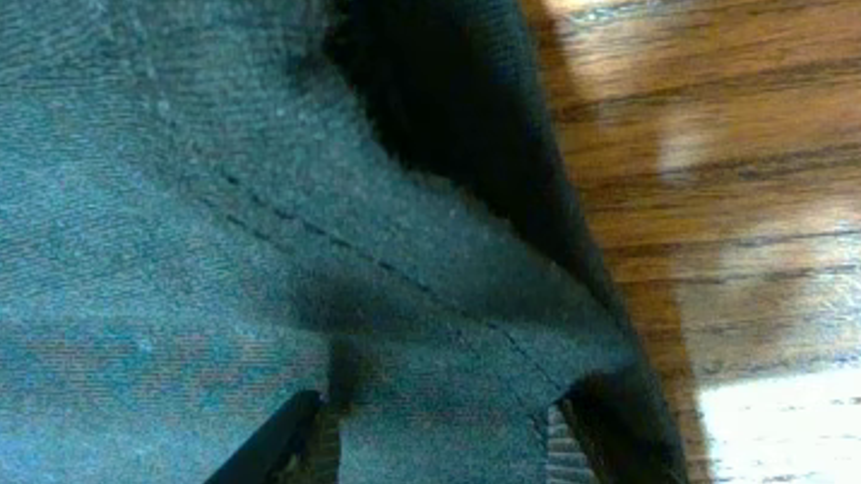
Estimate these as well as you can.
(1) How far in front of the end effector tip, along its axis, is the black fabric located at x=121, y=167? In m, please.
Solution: 0.008 meters
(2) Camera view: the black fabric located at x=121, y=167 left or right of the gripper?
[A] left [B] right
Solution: A
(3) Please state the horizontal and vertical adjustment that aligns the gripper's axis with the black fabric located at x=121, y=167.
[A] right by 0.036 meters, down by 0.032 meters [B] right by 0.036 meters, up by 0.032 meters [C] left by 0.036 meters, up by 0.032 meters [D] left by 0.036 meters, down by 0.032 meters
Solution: C
